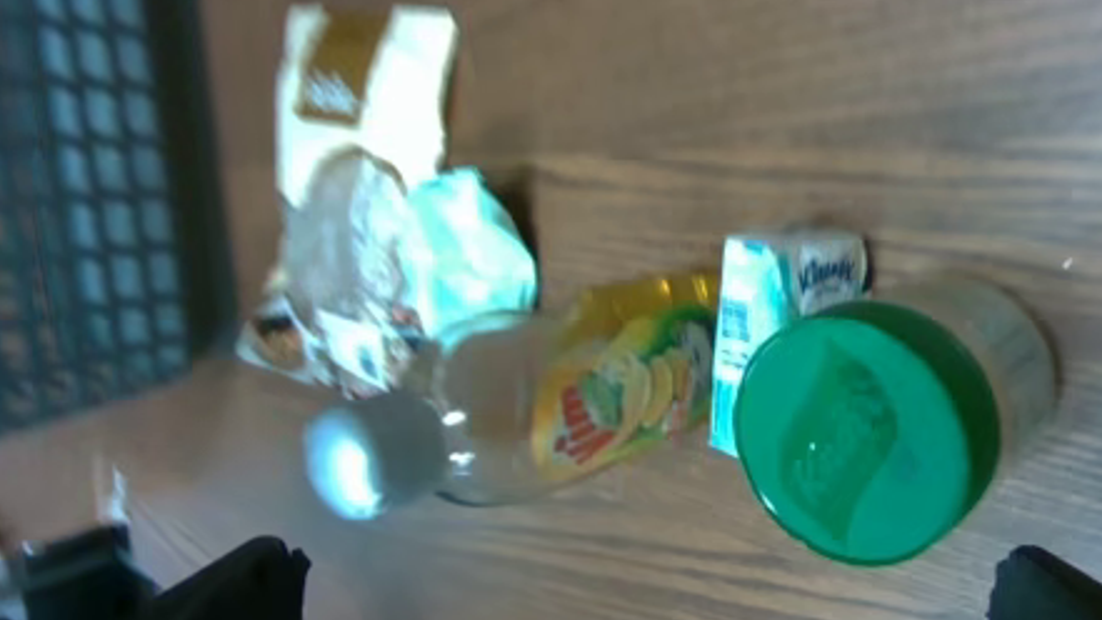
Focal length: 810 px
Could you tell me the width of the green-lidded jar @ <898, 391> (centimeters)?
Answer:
Around 5.9cm across.
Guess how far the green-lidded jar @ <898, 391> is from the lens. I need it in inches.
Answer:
The depth is 7.7in.
